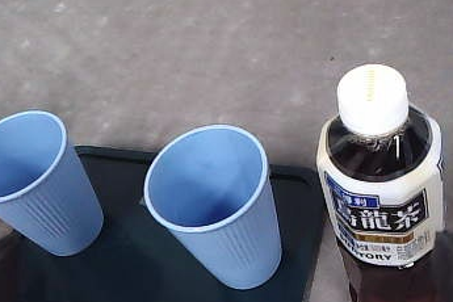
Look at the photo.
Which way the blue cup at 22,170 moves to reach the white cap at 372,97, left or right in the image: right.
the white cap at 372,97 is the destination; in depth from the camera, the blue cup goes closer
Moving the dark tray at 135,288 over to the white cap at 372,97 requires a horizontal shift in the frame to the right.
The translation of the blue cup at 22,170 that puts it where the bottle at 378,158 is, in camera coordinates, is 23.4 cm right, 2.6 cm up and 20.4 cm back.
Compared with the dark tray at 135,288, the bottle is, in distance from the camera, closer.
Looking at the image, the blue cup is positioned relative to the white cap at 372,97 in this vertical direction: down.
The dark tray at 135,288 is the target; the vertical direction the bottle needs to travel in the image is down.
